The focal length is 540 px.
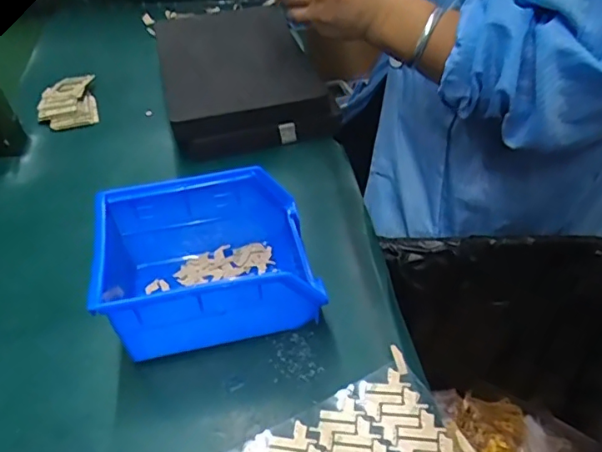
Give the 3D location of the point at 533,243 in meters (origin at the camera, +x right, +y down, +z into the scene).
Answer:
(0.274, 0.020, 0.636)

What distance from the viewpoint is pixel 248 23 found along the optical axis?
1.978 ft

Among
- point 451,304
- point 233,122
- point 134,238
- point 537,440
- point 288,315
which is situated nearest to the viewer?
point 288,315

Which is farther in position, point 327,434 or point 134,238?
point 134,238

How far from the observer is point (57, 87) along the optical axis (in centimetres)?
60.0

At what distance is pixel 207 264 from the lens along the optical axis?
1.358 feet

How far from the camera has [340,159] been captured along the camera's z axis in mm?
510

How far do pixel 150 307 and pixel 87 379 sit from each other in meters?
0.079

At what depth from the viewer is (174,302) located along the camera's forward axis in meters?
0.316

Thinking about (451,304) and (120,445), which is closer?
(120,445)

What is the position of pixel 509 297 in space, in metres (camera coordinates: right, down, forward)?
(0.245, 0.083, 0.632)

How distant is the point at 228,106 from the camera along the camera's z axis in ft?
1.656

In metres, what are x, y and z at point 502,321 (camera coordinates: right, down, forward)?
(0.240, 0.114, 0.644)

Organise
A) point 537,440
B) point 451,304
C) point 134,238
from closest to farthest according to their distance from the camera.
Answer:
point 134,238, point 451,304, point 537,440

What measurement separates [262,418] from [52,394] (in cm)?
13.4

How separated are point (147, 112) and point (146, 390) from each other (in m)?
0.330

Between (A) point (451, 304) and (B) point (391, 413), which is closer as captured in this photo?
(B) point (391, 413)

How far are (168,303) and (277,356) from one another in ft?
0.283

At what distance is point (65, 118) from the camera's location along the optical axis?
1.811 feet

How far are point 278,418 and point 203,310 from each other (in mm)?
79

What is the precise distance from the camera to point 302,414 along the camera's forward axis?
328mm

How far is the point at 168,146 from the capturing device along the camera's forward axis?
521 mm

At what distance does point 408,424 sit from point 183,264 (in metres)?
0.202
